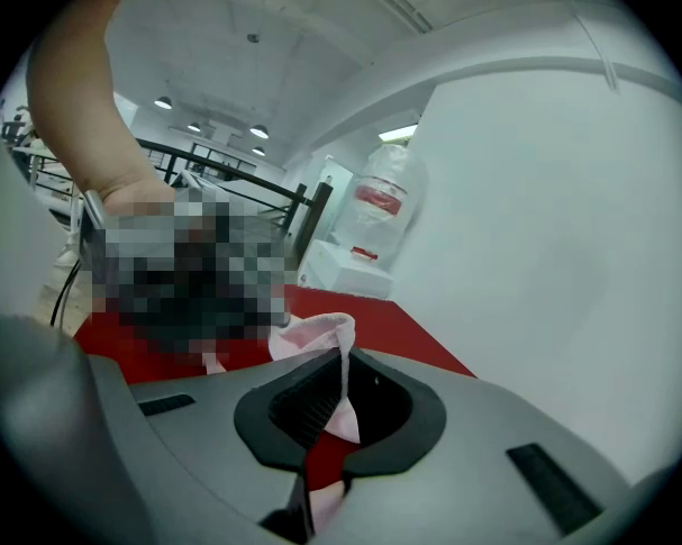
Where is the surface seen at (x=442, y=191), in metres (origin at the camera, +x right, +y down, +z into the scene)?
(0.418, -0.334, 0.596)

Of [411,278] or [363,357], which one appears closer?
[363,357]

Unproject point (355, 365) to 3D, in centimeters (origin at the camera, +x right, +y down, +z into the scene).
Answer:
(0.9, 5.6, 9.5)

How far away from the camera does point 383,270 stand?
70.7 cm

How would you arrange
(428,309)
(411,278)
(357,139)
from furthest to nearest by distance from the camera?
(357,139) > (411,278) > (428,309)

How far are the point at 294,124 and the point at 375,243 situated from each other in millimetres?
4596

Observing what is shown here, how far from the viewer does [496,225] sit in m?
0.41

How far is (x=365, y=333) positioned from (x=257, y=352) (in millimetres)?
248

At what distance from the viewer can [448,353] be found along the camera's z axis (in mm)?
450

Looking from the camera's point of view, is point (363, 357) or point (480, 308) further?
point (480, 308)

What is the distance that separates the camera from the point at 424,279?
59.8 cm

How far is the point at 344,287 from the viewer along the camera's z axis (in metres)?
0.56

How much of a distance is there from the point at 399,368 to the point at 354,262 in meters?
0.53

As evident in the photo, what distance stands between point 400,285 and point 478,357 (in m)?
0.39

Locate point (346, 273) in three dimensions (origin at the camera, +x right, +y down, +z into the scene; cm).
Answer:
(1.8, 0.4, 54.2)

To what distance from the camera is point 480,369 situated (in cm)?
37.0

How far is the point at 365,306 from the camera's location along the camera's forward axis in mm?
524

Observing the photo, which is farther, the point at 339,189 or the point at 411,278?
the point at 339,189

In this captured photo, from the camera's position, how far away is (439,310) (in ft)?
1.72

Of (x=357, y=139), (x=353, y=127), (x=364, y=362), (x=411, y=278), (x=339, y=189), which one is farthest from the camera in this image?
(x=339, y=189)

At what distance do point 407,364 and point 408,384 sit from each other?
2.0 centimetres

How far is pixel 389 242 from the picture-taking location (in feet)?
2.02

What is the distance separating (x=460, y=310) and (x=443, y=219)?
34.5 centimetres
